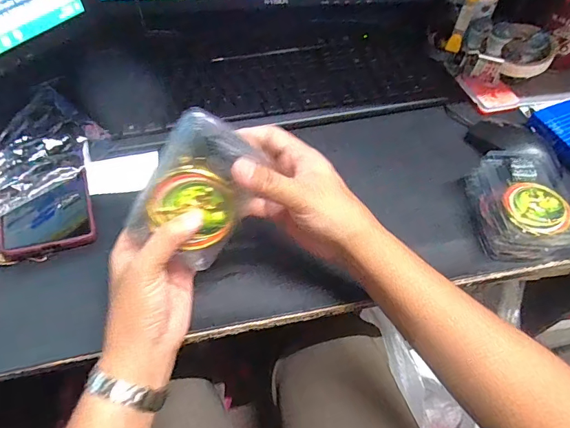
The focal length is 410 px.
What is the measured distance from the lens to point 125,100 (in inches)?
19.03

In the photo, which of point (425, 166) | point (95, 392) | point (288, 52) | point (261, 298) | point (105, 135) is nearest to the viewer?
point (95, 392)

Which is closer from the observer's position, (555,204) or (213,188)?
(213,188)

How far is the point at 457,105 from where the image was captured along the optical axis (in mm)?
557

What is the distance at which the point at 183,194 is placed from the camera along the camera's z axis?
302 mm

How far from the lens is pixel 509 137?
0.488m

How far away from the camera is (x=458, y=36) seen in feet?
1.900

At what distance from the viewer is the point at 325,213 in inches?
11.91

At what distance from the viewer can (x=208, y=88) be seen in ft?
1.668

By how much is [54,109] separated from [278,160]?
0.254 metres

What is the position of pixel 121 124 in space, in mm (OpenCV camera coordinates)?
(-186, -102, 465)

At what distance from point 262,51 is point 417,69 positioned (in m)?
0.217

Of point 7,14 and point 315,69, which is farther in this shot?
point 315,69

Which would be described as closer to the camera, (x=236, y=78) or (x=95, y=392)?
(x=95, y=392)

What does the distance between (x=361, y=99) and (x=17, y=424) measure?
0.652 m

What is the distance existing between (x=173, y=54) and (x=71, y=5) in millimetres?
123

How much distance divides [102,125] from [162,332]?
10.55 inches

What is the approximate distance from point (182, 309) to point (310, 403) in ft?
0.706

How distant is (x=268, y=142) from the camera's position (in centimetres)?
33.8

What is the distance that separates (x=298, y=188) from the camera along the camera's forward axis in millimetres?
297

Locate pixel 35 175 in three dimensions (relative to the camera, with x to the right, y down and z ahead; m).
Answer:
(-0.240, -0.038, 0.394)

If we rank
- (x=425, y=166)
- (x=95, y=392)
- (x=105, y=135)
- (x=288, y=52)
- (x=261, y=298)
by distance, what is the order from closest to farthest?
(x=95, y=392), (x=261, y=298), (x=105, y=135), (x=425, y=166), (x=288, y=52)

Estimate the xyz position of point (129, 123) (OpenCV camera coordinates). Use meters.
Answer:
(-0.178, -0.104, 0.469)
